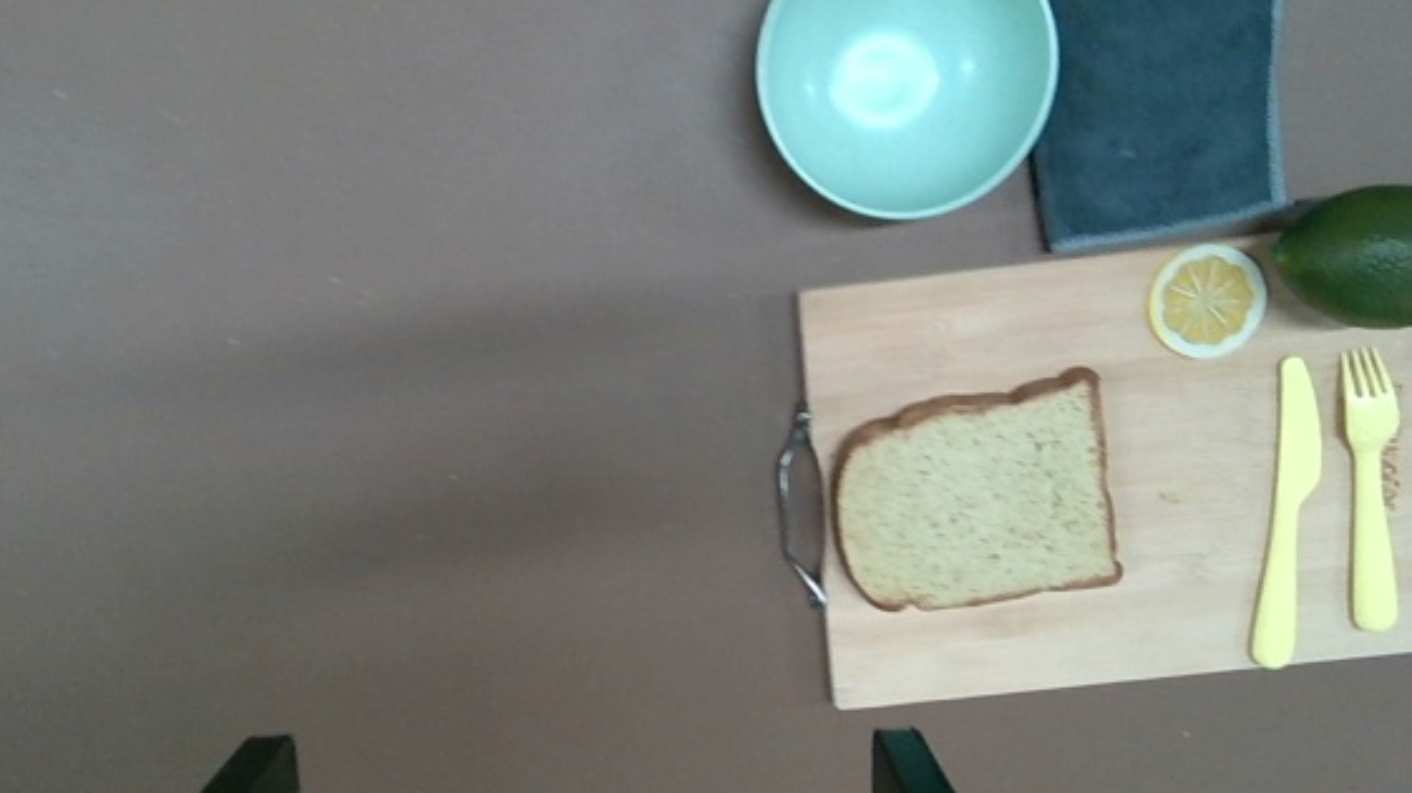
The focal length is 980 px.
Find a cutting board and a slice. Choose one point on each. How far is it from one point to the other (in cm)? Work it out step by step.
Cutting board: pixel (1191, 424), depth ~ 50.7 cm
Slice: pixel (967, 499), depth ~ 51.3 cm
Difference in the image plane ~ 12.3 cm
Depth difference = 51.3 - 50.7 = 0.6 cm
Distance = sqrt(difference in the image plane**2 + depth difference**2) = sqrt(12.3**2 + 0.6**2) = 12.3 cm
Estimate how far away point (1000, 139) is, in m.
0.45
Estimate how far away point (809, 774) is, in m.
0.56
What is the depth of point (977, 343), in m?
0.50
